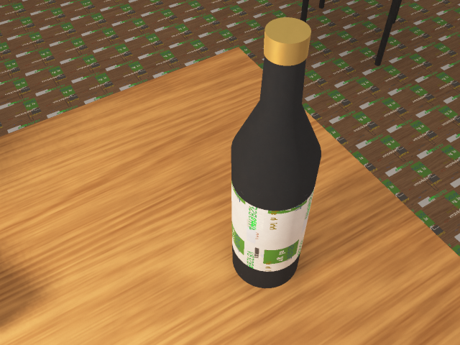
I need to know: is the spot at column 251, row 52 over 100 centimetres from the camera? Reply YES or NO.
YES
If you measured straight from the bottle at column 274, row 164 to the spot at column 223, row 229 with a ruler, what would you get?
21.9 centimetres
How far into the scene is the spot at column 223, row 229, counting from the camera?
55.4 centimetres
